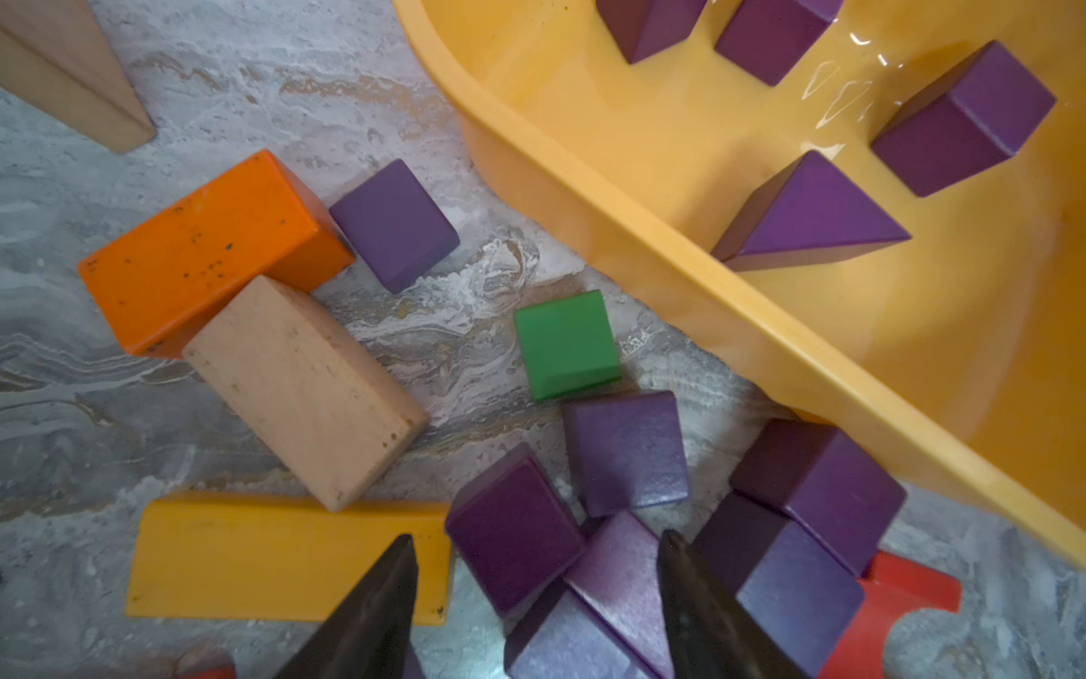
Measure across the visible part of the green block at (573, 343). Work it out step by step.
Actual size ≈ 3.0 cm
Edges: (524, 356), (612, 333)
Apparent size = √((612 − 524)² + (356 − 333)²) = 91 px
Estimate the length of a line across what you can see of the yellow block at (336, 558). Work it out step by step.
Actual size ≈ 9.0 cm
Edges: (135, 553), (450, 562)
Apparent size = √((450 − 135)² + (562 − 553)²) = 315 px
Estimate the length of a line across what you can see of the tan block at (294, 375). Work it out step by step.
Actual size ≈ 6.0 cm
Edges: (226, 306), (385, 468)
Apparent size = √((385 − 226)² + (468 − 306)²) = 227 px
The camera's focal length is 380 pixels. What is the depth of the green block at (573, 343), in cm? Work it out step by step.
Distance = focal length × actual size / apparent size = 380 × 3.0 / 91 = 12.5 cm
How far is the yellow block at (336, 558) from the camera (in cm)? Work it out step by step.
Distance = focal length × actual size / apparent size = 380 × 9.0 / 315 = 10.9 cm
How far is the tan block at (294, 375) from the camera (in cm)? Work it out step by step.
Distance = focal length × actual size / apparent size = 380 × 6.0 / 227 = 10.0 cm
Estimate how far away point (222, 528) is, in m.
0.112
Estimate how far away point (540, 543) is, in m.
0.104
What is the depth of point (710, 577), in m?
0.076
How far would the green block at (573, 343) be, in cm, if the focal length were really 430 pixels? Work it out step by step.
Distance = focal length × actual size / apparent size = 430 × 3.0 / 91 = 14.2 cm
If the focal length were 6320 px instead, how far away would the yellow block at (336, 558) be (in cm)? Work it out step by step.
Distance = focal length × actual size / apparent size = 6320 × 9.0 / 315 = 180.6 cm
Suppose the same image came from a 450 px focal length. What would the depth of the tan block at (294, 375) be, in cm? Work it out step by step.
Distance = focal length × actual size / apparent size = 450 × 6.0 / 227 = 11.9 cm
